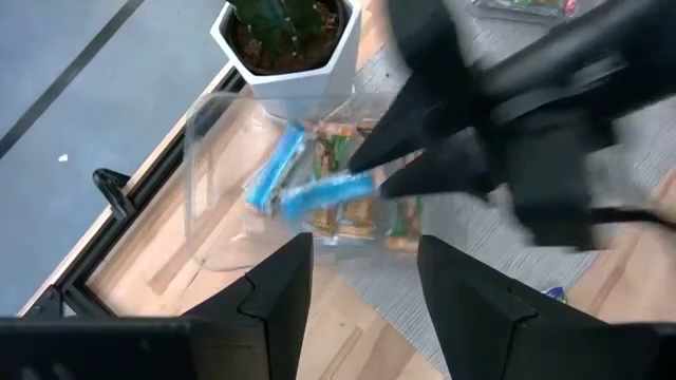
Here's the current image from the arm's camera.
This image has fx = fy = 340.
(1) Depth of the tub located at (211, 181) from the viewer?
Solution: 46.0 cm
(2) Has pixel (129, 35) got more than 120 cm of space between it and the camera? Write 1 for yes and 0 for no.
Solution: 1
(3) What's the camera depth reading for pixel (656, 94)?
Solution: 15.6 cm
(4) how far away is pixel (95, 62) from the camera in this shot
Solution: 157.6 cm
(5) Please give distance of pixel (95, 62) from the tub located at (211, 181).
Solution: 159.1 cm
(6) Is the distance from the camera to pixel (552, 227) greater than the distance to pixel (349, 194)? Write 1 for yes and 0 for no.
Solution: 0
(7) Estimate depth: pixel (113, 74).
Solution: 155.0 cm
